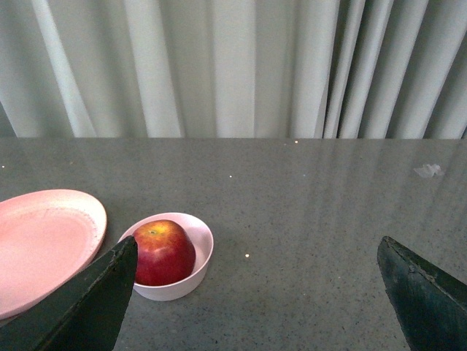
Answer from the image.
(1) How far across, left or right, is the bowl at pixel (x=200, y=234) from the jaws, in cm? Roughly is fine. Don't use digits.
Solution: Left six centimetres.
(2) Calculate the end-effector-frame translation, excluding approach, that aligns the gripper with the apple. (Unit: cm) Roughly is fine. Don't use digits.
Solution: Left nine centimetres, down seventeen centimetres.
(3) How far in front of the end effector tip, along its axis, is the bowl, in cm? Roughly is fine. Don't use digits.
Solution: Twenty-four centimetres.
